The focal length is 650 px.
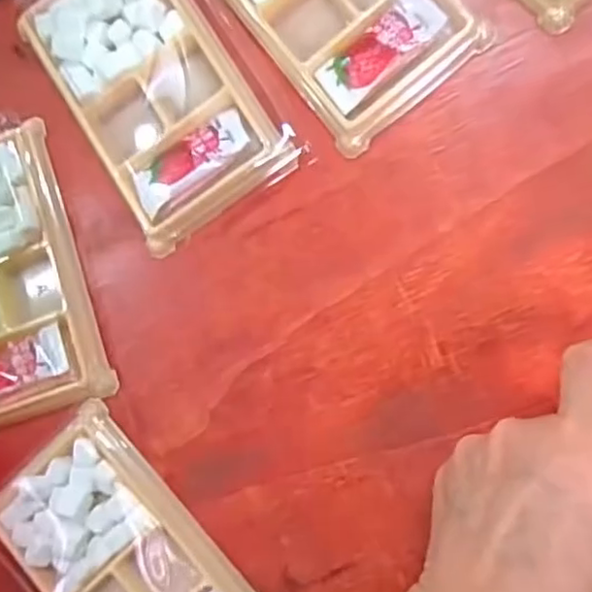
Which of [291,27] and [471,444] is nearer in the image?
[471,444]

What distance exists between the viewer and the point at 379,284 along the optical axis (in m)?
0.28

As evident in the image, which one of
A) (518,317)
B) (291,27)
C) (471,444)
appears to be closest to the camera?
(471,444)

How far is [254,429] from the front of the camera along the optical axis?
11.44 inches

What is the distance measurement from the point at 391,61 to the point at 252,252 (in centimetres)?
10.1

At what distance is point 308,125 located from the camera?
28.7 cm

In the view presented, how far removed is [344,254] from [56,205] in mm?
139

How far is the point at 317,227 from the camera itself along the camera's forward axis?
28.6 cm

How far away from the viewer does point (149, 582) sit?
0.955 feet

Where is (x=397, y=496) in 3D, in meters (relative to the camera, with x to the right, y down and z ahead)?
(0.044, 0.087, 0.278)

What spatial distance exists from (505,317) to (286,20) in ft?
0.54

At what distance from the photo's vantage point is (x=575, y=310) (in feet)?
0.86

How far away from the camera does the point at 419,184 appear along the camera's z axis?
279mm

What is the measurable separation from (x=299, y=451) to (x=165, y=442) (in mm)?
63

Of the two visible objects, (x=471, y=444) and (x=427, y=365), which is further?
(x=427, y=365)

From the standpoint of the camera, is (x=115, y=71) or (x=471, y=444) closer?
(x=471, y=444)

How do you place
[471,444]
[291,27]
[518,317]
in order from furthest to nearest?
1. [291,27]
2. [518,317]
3. [471,444]

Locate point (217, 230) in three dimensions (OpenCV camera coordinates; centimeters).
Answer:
(-3.5, -2.9, 29.0)

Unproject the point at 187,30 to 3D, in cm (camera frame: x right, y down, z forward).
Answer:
(-4.8, -11.8, 29.1)

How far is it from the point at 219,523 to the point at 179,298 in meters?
0.10

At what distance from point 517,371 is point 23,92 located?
0.26m

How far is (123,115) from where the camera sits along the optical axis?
0.30 m

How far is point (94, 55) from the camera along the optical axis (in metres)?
0.30
